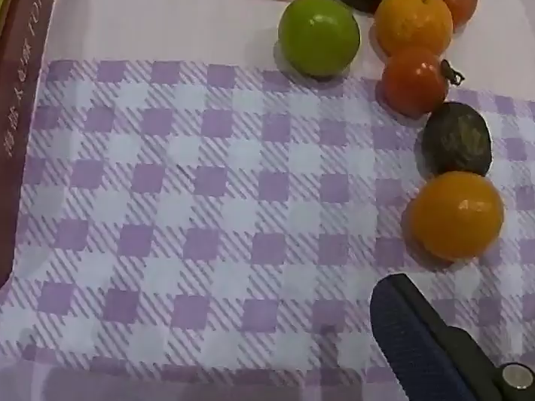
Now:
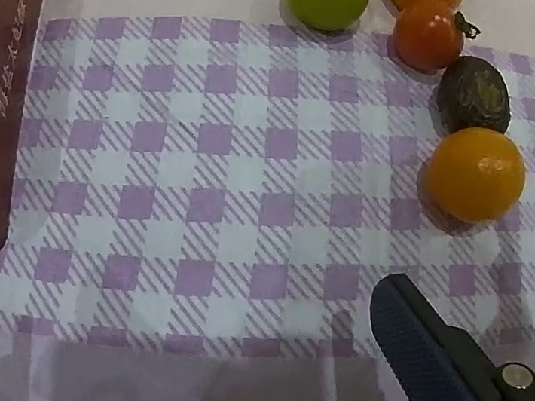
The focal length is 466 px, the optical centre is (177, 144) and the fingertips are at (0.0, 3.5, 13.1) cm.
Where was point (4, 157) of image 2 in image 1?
[10, 193]
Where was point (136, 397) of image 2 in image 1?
out of view
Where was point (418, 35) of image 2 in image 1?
[405, 82]
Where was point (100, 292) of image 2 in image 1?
[101, 323]
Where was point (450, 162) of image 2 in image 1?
[433, 204]
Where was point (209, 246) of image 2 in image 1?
[204, 283]
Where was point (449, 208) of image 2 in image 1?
[431, 247]
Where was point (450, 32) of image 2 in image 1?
[435, 78]
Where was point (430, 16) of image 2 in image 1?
[417, 63]
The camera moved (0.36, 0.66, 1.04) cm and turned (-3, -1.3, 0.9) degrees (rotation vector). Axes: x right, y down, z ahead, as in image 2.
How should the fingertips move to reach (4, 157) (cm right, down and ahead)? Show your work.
In image 1: (10, 193)
Lens distortion: small
Without the rotation = (10, 193) rotated by (3, 1.3, -0.9) degrees = (23, 171)
Disparity in x = 23 - 4 = 19 px
Pixels from centre = 23 - 177 = -154 px
Depth = (focal length * move right - pixels from centre * move ahead) / disparity = (466 * 0.36 - (-154) * 1.04) / 19 = (167.76 - (-160.16)) / 19 = 327.92 / 19 = 17.3 cm
Right of the camera ~ -6.7 cm
Down from the camera ~ 0.5 cm
From the fingertips = (right, down, depth) - fingertips = (-6.7, 0.5, 17.3) - (0.0, 3.5, 13.1) = (-6.7, -3.0, 4.2) cm
Between the fingers? no
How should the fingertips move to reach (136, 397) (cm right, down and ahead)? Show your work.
In image 1: out of view, so can't triangulate
Depth by eye ~ 14.0 cm
Right of the camera ~ -1.4 cm
Down from the camera ~ 8.5 cm
From the fingertips = (right, down, depth) - fingertips = (-1.4, 8.5, 14.0) - (0.0, 3.5, 13.1) = (-1.4, 5.0, 0.9) cm
Between the fingers? no
